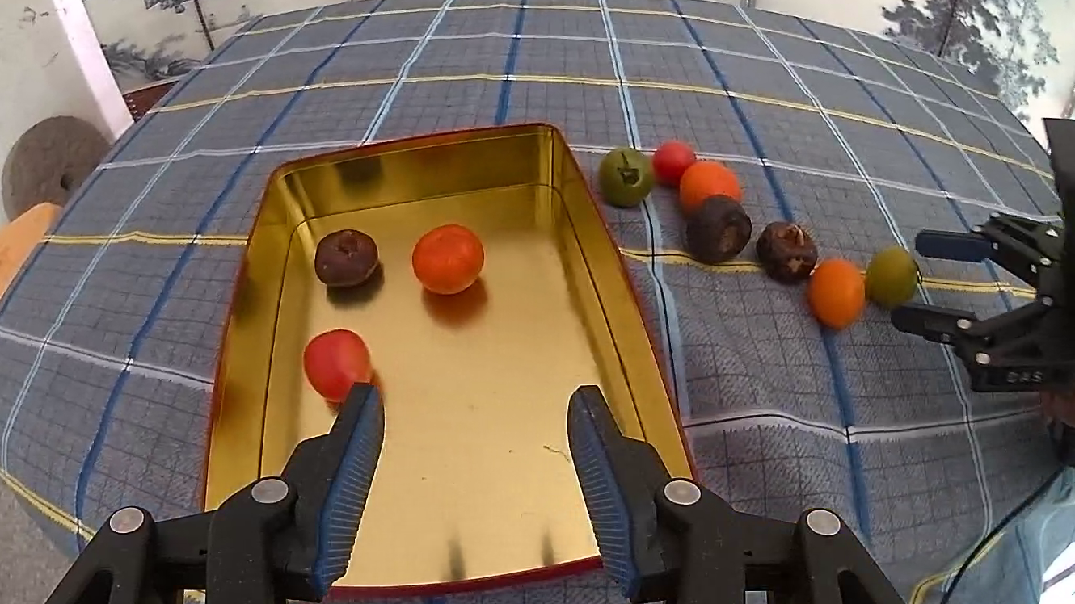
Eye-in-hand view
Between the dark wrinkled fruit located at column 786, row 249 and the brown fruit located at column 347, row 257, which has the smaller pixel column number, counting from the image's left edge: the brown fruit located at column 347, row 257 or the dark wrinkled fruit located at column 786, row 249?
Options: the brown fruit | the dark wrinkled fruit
the brown fruit
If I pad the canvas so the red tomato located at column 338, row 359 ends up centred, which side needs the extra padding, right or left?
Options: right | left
left
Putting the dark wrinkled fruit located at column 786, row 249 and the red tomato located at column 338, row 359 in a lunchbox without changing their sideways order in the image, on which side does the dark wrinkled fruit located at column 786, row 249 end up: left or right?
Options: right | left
right
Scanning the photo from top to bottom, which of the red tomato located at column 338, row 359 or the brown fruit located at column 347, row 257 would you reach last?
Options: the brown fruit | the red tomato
the red tomato
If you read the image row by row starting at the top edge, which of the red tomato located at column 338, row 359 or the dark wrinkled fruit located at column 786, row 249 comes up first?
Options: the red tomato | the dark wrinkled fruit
the dark wrinkled fruit
